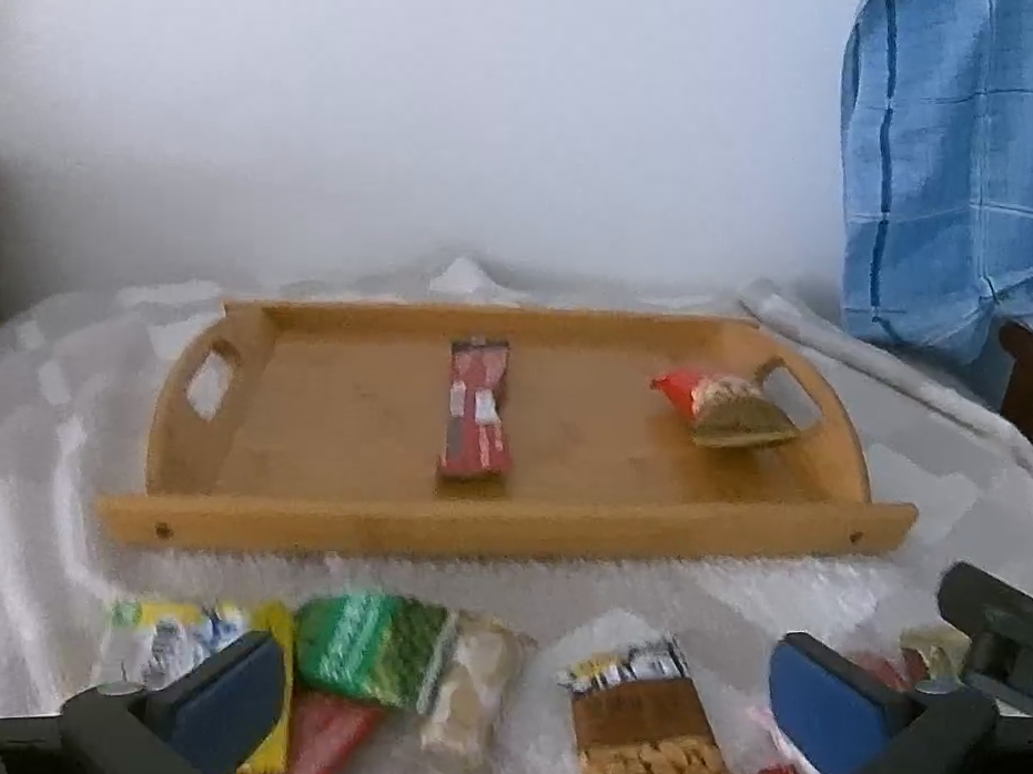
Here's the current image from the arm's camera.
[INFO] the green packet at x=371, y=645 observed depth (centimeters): 28
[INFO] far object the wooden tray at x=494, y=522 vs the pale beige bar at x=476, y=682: wooden tray
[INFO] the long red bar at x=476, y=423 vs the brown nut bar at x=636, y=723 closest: brown nut bar
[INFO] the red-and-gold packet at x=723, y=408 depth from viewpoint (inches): 16
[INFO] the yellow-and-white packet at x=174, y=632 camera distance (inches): 11
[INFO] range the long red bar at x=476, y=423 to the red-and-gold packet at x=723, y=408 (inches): 5
